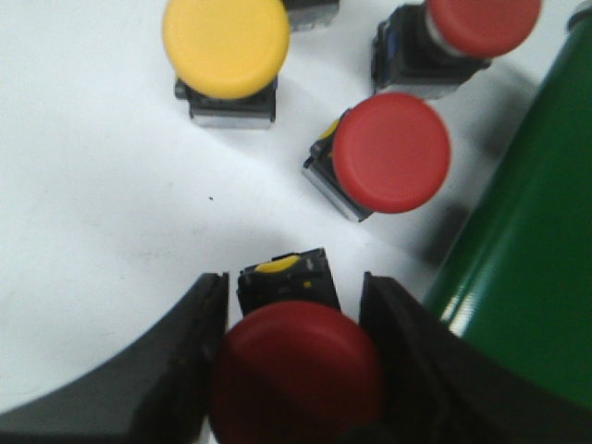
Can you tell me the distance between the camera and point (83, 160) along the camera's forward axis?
0.208 meters

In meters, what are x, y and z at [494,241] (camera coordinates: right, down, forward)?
(0.068, 0.014, 0.157)

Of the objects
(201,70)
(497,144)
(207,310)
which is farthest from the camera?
(497,144)

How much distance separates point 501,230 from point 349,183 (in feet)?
0.188

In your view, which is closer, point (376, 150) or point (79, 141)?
point (376, 150)

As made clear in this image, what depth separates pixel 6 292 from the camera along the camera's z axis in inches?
7.97

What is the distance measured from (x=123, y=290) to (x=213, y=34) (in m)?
0.127

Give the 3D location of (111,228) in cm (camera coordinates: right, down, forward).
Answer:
(-8.5, 1.2, 20.8)

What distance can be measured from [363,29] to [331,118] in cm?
4.7

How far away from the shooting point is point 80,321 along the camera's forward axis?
0.206m

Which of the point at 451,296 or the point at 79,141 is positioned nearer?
the point at 451,296

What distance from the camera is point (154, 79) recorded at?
0.693 feet

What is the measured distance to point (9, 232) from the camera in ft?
0.667

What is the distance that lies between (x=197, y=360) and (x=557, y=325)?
5.13 inches

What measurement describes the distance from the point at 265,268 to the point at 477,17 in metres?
0.107

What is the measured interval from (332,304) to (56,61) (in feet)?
0.554

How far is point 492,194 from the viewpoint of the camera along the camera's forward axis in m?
0.162

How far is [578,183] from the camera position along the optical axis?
0.161 m

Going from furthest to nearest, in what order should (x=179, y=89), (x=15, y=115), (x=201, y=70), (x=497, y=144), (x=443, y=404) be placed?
(x=497, y=144)
(x=15, y=115)
(x=179, y=89)
(x=201, y=70)
(x=443, y=404)

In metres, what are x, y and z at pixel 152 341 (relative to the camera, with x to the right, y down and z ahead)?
(-0.027, 0.026, 0.085)

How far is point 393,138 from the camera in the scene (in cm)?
14.8

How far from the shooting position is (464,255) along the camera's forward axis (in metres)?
0.160

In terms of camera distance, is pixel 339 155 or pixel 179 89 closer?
pixel 339 155
